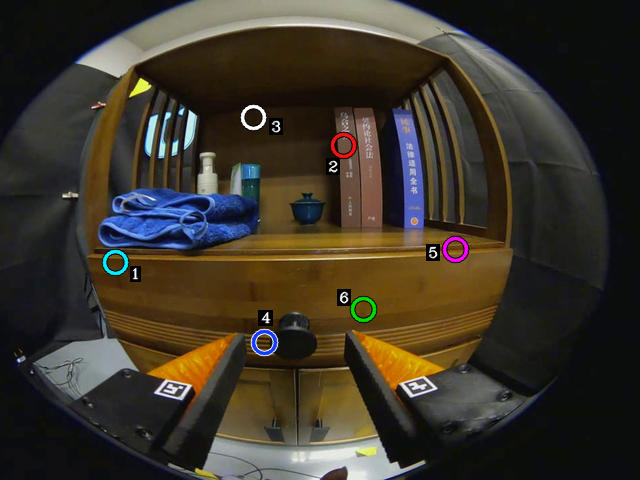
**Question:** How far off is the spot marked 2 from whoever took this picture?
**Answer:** That's 0.348 meters.

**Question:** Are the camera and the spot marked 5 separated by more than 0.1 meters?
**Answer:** Yes.

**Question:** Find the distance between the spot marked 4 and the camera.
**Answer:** Approximately 0.177 meters.

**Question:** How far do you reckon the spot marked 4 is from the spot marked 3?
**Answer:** 0.568 meters or so.

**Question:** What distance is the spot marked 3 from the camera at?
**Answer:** Roughly 0.463 meters from the viewpoint.

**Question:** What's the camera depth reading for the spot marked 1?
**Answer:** I'd estimate 0.156 meters.

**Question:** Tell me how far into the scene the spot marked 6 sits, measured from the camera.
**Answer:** 0.181 meters, roughly.

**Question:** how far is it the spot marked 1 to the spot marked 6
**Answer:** Just about 0.264 meters.

